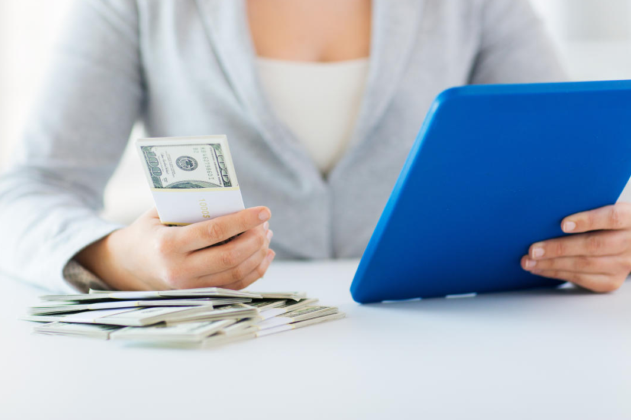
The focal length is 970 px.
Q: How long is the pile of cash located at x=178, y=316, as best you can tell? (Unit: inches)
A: 9.0
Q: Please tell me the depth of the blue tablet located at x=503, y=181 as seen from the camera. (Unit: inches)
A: 28.3
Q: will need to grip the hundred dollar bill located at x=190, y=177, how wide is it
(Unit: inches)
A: 2.9
